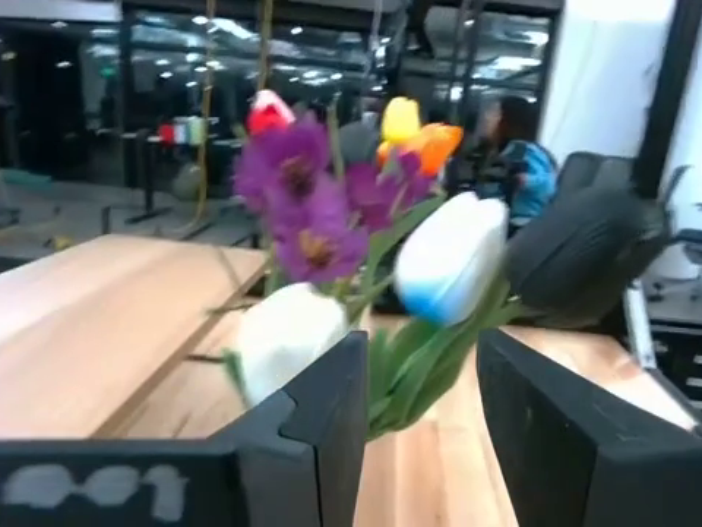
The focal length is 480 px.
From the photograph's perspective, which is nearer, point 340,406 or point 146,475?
point 146,475

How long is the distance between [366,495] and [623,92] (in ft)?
14.696

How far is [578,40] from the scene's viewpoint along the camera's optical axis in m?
3.848

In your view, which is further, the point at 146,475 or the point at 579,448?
the point at 579,448

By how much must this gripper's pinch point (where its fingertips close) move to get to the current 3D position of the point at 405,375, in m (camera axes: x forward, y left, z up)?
(0.070, -0.003, -0.022)

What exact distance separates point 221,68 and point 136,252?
4.833m

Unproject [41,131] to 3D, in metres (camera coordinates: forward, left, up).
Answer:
(4.938, 3.086, 1.324)

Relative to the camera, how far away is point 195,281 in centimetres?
44.4

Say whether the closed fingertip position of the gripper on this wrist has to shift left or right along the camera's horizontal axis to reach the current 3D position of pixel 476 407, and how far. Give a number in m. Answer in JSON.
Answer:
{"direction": "right", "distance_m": 0.131}

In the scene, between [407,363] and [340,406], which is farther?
[407,363]

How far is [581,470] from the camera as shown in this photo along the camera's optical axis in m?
0.060

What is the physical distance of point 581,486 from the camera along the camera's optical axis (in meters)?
0.060

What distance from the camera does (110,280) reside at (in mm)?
431

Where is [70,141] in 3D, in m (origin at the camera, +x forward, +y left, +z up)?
(5.015, 2.847, 1.245)

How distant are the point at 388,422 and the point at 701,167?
4.718 m

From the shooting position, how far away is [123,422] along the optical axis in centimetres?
25.5

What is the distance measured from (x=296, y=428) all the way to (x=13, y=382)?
275 millimetres

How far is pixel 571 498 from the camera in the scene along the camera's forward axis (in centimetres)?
6.3

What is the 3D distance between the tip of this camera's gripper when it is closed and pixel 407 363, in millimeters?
71

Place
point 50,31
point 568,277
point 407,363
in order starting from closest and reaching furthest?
point 568,277, point 407,363, point 50,31

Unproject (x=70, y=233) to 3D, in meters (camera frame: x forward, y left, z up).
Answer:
(3.840, 2.181, 0.233)

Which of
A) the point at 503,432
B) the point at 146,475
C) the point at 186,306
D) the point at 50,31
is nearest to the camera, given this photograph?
the point at 146,475

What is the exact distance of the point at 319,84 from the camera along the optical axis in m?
4.844

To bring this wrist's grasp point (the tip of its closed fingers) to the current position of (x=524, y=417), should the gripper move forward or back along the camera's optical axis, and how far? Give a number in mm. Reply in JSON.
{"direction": "back", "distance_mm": 31}

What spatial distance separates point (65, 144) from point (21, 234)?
5.642 feet

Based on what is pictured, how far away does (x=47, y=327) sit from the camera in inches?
13.21

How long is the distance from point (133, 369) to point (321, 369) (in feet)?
0.804
